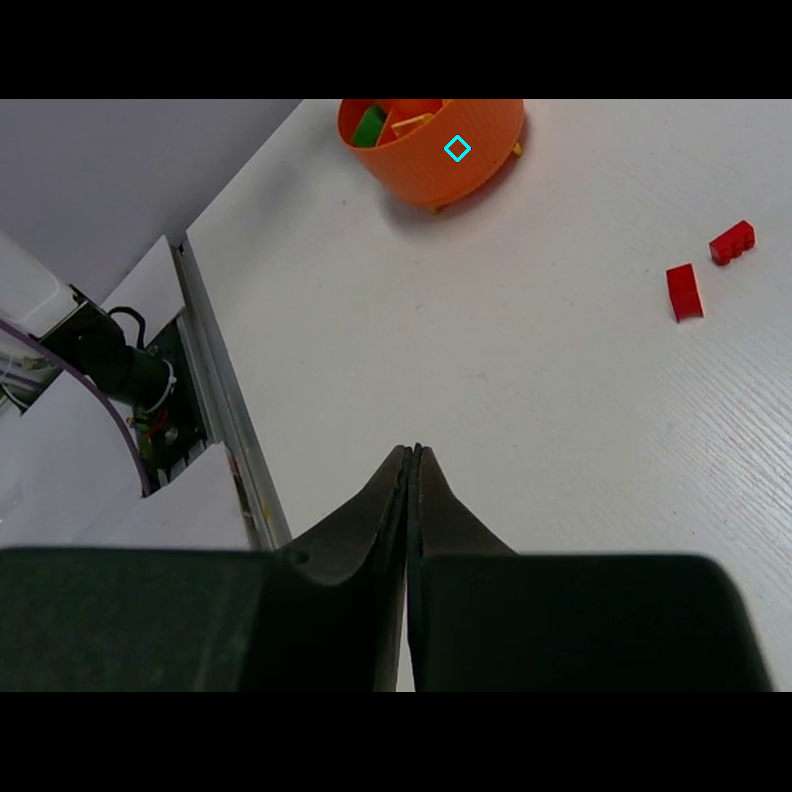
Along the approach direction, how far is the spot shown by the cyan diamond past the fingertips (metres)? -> 0.344 meters.
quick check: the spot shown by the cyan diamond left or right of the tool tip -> Right.
